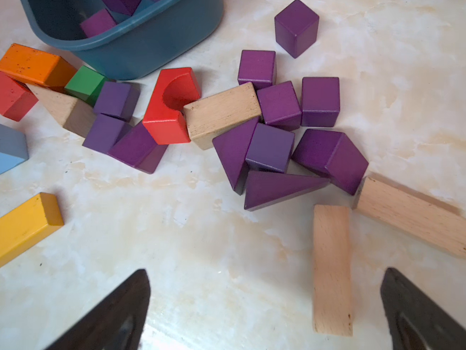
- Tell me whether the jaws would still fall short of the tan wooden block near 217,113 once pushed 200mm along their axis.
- no
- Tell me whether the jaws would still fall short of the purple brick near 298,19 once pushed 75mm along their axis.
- yes
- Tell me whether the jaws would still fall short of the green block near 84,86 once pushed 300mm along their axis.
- no
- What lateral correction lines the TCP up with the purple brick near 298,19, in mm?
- 30mm to the right
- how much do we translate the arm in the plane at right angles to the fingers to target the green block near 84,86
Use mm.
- 173mm to the left / 34mm up
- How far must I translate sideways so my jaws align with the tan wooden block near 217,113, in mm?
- 38mm to the left
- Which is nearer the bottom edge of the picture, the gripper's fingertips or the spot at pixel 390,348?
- the spot at pixel 390,348
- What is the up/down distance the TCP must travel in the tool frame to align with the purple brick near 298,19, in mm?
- 87mm up
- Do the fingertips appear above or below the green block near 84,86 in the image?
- below
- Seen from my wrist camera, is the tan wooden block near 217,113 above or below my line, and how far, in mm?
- 25mm up
